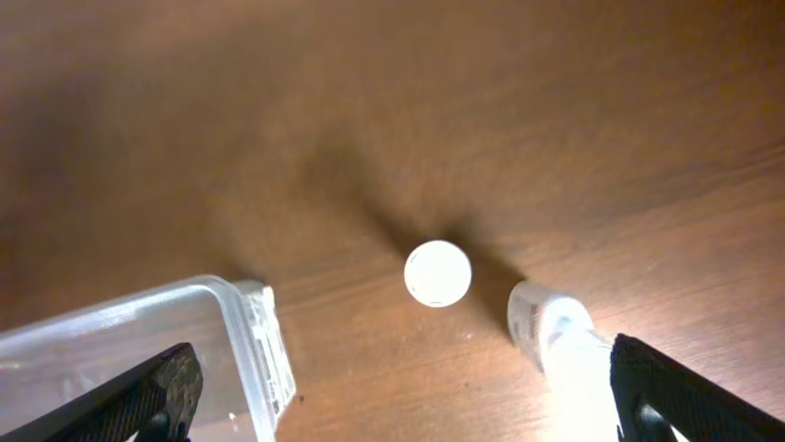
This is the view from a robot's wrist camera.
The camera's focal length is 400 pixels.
Along the approach direction, how far is the white cap past the fingertips? Tell me briefly. Answer: Around 10.9 cm to go.
Depth reading at the container at <69, 351>? Tell me briefly. Answer: Close to 36.1 cm.
Would you need to slide right to line up with the white cap? Answer: yes
